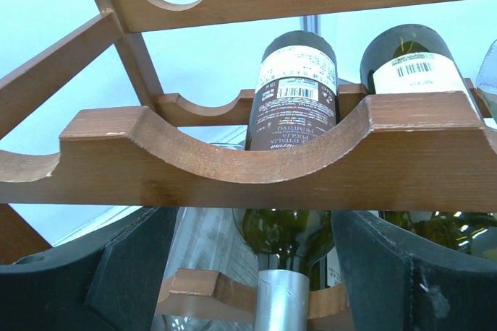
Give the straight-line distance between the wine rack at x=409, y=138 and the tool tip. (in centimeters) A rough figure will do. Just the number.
8

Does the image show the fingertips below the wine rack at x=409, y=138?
yes

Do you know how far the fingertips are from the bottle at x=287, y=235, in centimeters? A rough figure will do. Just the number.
4

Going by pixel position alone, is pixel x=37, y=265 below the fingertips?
yes

